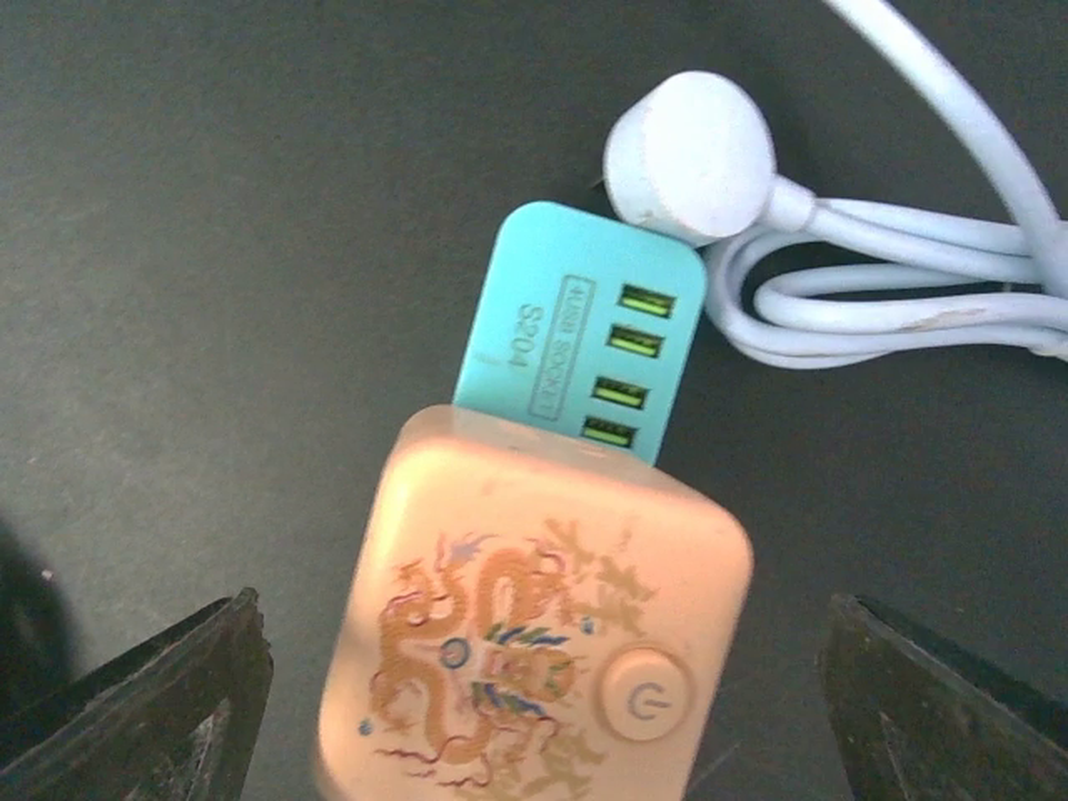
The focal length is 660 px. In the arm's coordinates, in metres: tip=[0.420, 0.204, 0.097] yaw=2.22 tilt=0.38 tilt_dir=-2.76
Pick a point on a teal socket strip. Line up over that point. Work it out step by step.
Teal socket strip: pixel (576, 326)
Going straight down, the gripper lands at: (546, 629)
Gap right in the picture ≈ 0.013 m
Gap up in the picture ≈ 0.045 m
Picture right, in the arm's axes = (cos(yaw), sin(yaw)) = (cos(2.22), sin(2.22)) = (-0.605, 0.797)
Picture up, in the arm's axes = (-sin(yaw), cos(yaw)) = (-0.797, -0.605)
Move = gap right · picture right + gap up · picture up = 0.013 · (-0.605, 0.797) + 0.045 · (-0.797, -0.605) = (-0.044, -0.017) m
Target = tip + move = (0.420, 0.204) + (-0.044, -0.017) = (0.376, 0.187) m
Distance to move = √((-0.044)² + (-0.017)²) = 0.047 m
Lined up before moving (within 0.02 m)? 0.047 ≥ 0.02, so no
